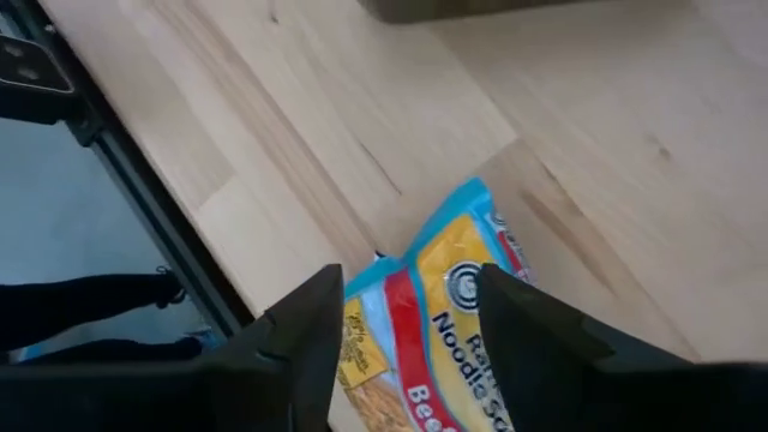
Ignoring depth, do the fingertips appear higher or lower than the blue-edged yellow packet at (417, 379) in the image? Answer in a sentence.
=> The fingertips are higher in the image.
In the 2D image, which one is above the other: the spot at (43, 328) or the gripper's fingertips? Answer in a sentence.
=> The gripper's fingertips appear above the spot at (43, 328) in the 2D image.
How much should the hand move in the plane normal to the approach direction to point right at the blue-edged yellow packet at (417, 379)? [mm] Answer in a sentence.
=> To center the blue-edged yellow packet at (417, 379) on the tool axis, the gripper moves 5 mm to the right and 73 mm down.
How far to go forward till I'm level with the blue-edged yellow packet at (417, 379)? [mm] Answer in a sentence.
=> The gripper's remaining advance to be level with the blue-edged yellow packet at (417, 379) is 39 mm.
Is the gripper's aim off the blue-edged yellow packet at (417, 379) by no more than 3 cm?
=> No.
